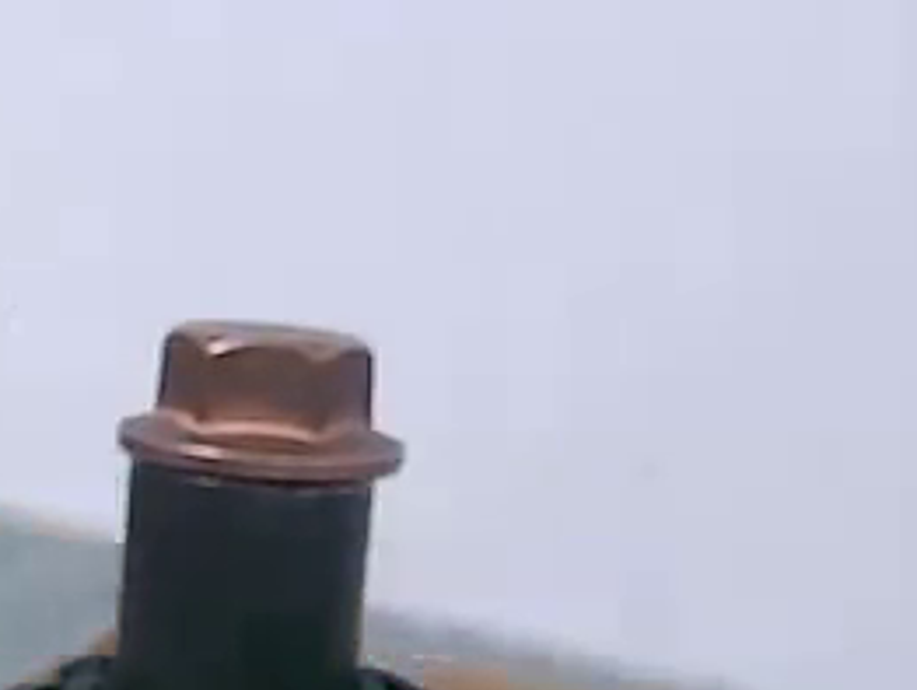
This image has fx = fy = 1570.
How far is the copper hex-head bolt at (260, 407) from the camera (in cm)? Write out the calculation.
Real size ≈ 1.1 cm
Edges: (260, 323), (260, 478)
Size in pixels = 478 - 323 = 155 px
Distance = focal length · real size / size in pixels = 1570 · 1.1 / 155 = 11.1 cm
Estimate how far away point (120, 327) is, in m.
0.48
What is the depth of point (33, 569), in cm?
48.4
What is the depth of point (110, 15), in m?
0.46
